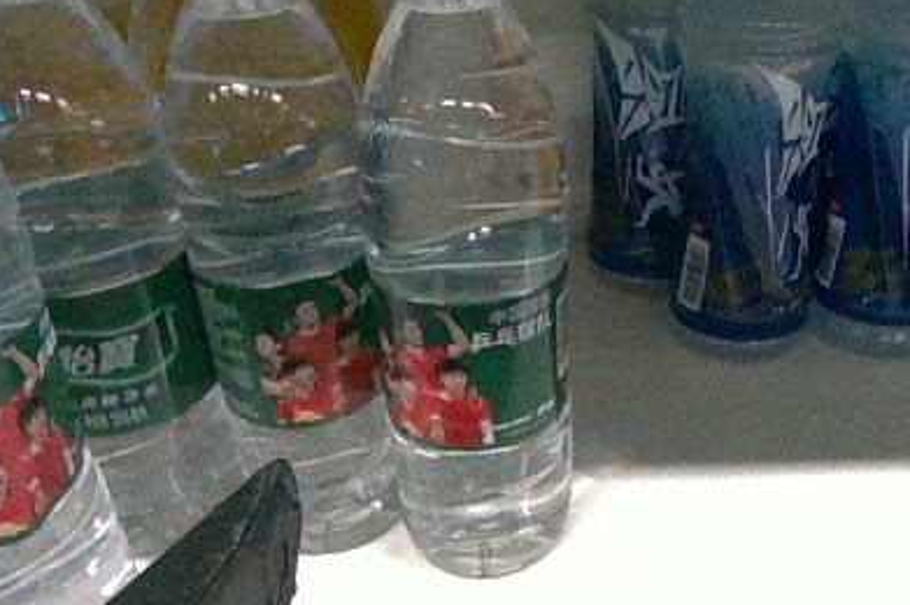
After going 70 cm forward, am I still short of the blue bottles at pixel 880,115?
No.
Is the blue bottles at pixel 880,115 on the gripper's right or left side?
Right.
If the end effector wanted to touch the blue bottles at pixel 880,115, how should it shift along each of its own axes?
10.7 cm to the right; 7.5 cm down; 30.1 cm forward.
